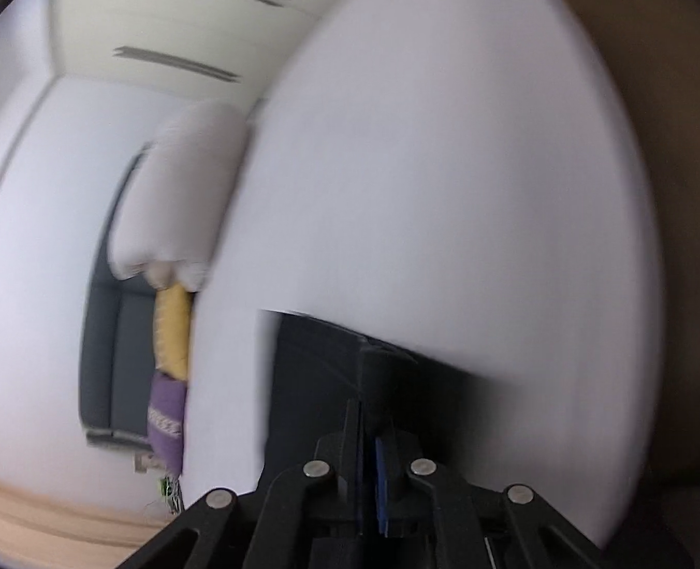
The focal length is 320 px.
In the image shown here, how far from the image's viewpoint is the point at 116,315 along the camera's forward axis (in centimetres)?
176.7

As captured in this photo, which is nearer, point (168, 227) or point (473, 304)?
point (473, 304)

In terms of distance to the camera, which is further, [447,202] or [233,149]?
[233,149]

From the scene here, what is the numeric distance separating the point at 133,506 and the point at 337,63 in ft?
9.46

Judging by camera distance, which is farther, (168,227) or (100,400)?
(100,400)

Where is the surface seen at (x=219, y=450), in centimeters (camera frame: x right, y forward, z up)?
(-22.6, 46.1, -27.4)

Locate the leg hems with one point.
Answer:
(322, 358)

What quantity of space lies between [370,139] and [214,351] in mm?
572

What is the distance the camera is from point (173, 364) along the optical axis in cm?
124.5

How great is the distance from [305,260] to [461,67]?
0.21m

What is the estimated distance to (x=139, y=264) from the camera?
93.5 centimetres

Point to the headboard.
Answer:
(120, 347)

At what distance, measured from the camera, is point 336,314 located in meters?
0.22

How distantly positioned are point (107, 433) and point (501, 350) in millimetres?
2487

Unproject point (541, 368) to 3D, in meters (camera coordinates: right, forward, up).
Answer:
(0.066, 0.093, -0.027)

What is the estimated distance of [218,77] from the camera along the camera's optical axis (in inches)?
77.50

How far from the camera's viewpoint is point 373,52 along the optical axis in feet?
1.01

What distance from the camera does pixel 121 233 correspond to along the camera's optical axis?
0.86 metres

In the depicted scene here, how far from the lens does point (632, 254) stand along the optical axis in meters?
0.07
